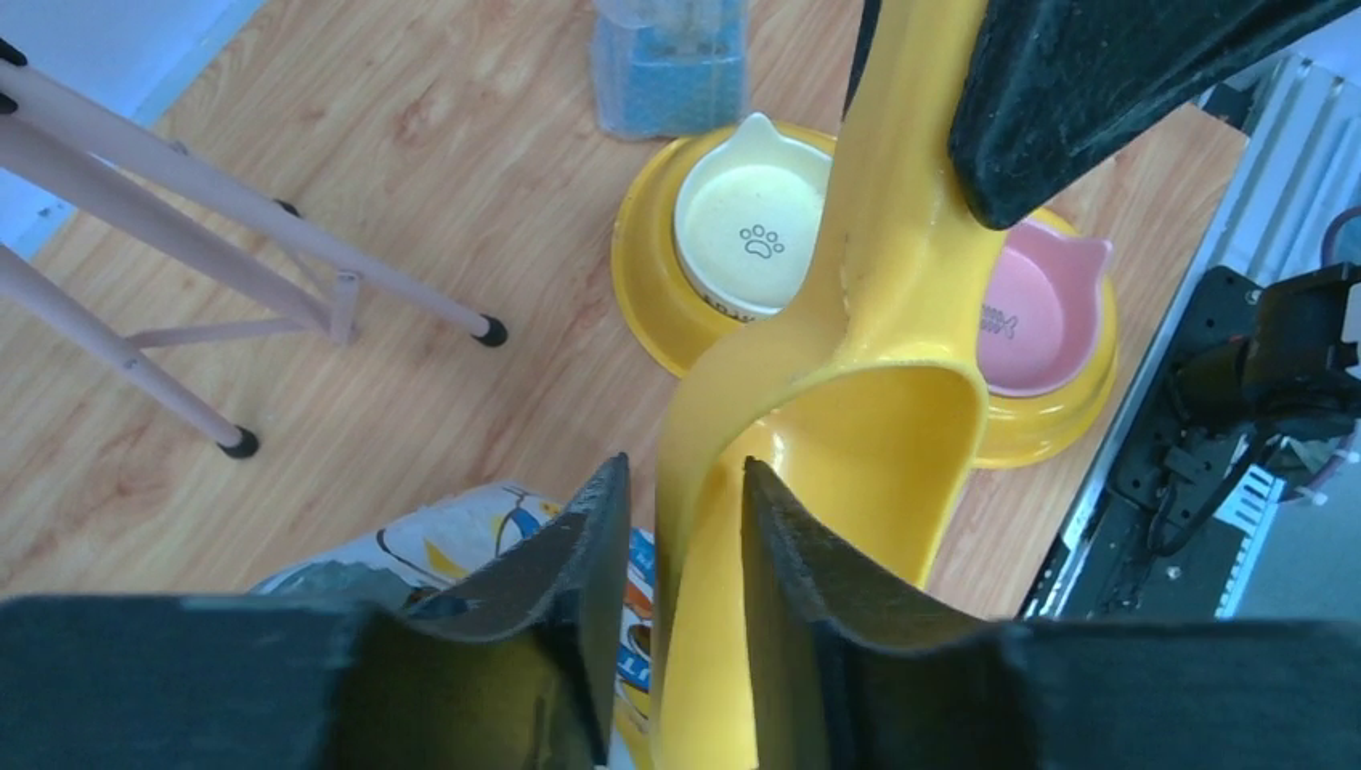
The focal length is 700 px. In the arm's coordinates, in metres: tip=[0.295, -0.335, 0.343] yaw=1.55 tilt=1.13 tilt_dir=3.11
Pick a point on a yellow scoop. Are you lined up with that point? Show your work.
Yellow scoop: pixel (872, 409)
Spot straight below the gripper: (686, 472)
Error right in the image: about 0.037 m
Error up in the image: about 0.012 m
Image right, in the arm's axes = (cos(yaw), sin(yaw)) = (cos(1.55), sin(1.55)) = (0.021, 1.000)
Image up, in the arm's axes = (-sin(yaw), cos(yaw)) = (-1.000, 0.021)
Move = error right * image right + error up * image up = 0.037 * (0.021, 1.000) + 0.012 * (-1.000, 0.021) = (-0.011, 0.037) m
Goal = tip + move = (0.295, -0.335) + (-0.011, 0.037) = (0.284, -0.298) m
Distance to move = sqrt((-0.011)^2 + 0.037^2) = 0.039 m
Lined up (within 0.02 m)? 0.039 >= 0.02, so no
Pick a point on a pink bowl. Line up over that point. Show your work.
Pink bowl: pixel (1042, 305)
Spot straight below the gripper: (686, 472)
Error right in the image: about 0.261 m
Error up in the image: about 0.161 m
Image right, in the arm's axes = (cos(yaw), sin(yaw)) = (cos(1.55), sin(1.55)) = (0.021, 1.000)
Image up, in the arm's axes = (-sin(yaw), cos(yaw)) = (-1.000, 0.021)
Move = error right * image right + error up * image up = 0.261 * (0.021, 1.000) + 0.161 * (-1.000, 0.021) = (-0.156, 0.264) m
Goal = tip + move = (0.295, -0.335) + (-0.156, 0.264) = (0.139, -0.071) m
Distance to move = sqrt((-0.156)^2 + 0.264^2) = 0.307 m
Lined up before moving (within 0.02 m)? 0.307 >= 0.02, so no
